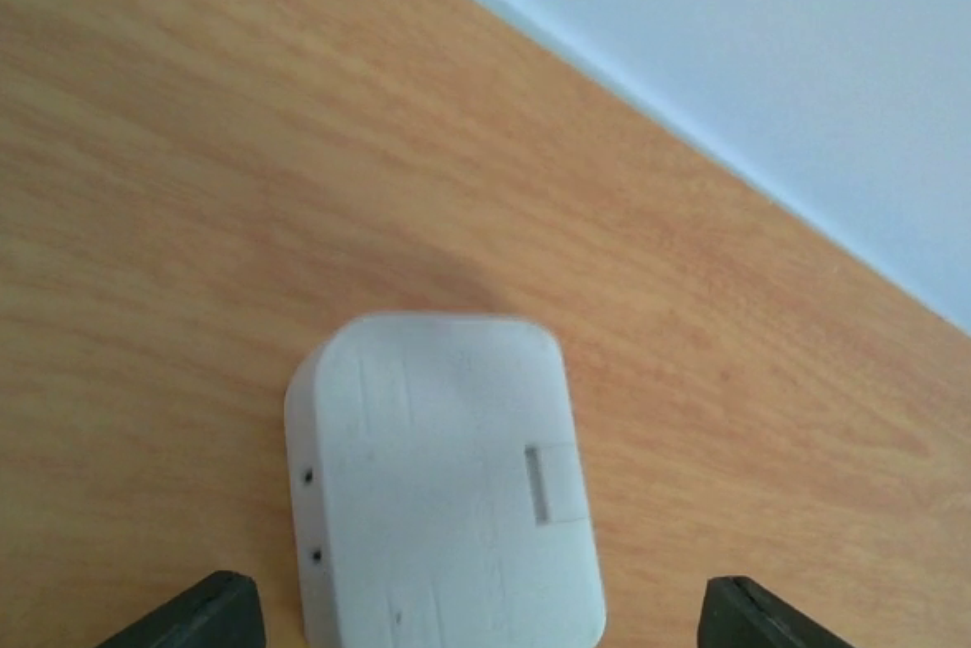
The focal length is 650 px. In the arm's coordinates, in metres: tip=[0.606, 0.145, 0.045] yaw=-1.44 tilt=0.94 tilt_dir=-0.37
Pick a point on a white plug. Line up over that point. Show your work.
White plug: pixel (451, 584)
Going straight down, the gripper lands at: (444, 608)
Error right in the picture ≈ 0.002 m
Error up in the picture ≈ 0.004 m
Picture right, in the arm's axes = (cos(yaw), sin(yaw)) = (cos(-1.44), sin(-1.44)) = (0.130, -0.991)
Picture up, in the arm's axes = (-sin(yaw), cos(yaw)) = (0.991, 0.130)
Move = error right × picture right + error up × picture up = 0.002 × (0.130, -0.991) + 0.004 × (0.991, 0.130) = (0.004, -0.001) m
Goal = tip + move = (0.606, 0.145) + (0.004, -0.001) = (0.610, 0.144) m
Length of the move = √(0.004² + (-0.001)²) = 0.004 m
Lined up before the move (within 0.02 m)? 0.004 < 0.02, so yes
